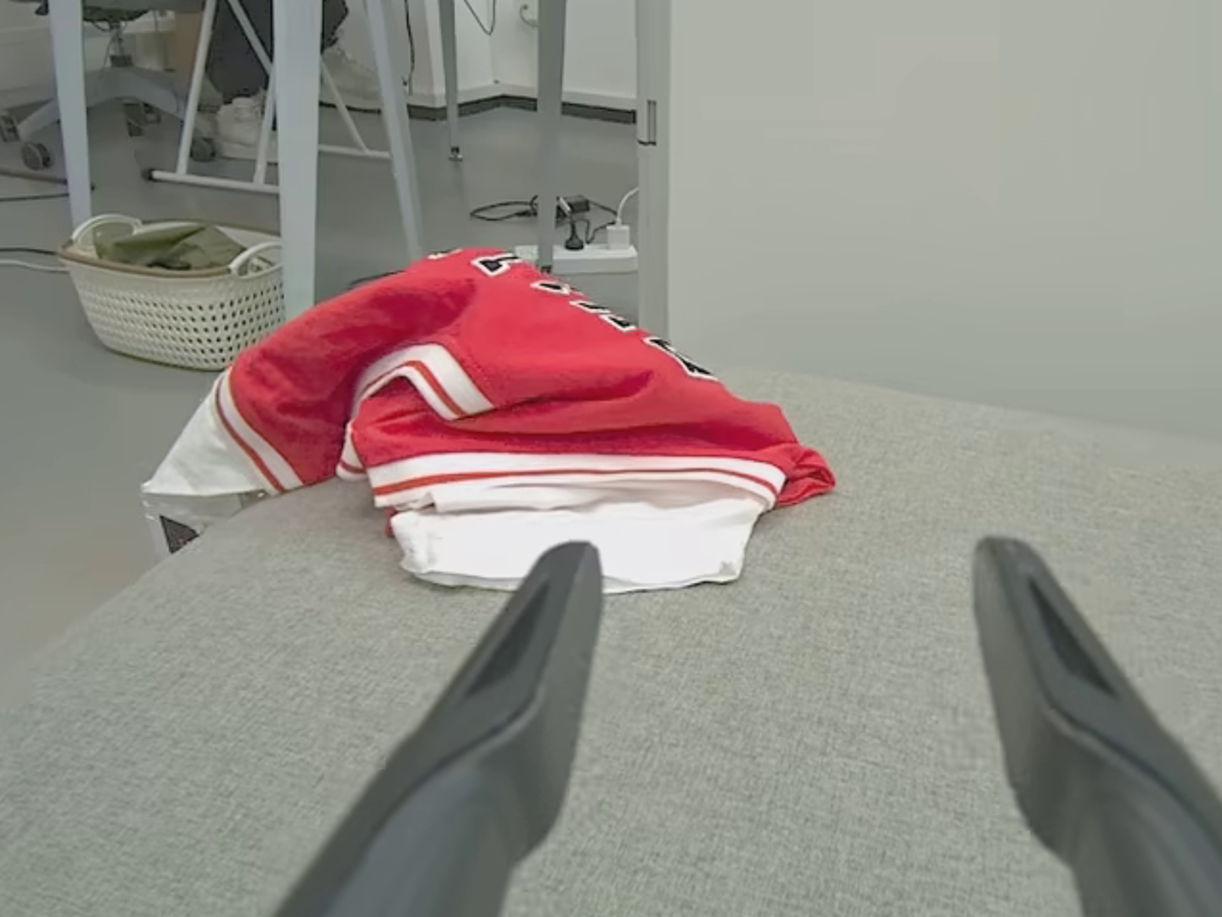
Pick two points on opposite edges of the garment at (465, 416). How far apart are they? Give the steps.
Actual size: about 26.8 cm
Edge pixels: (228, 369), (834, 489)
Apparent size = sqrt((834 - 228)^2 + (489 - 369)^2) = 618 px
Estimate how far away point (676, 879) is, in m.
0.250
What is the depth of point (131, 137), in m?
2.461
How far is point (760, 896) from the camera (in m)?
0.246
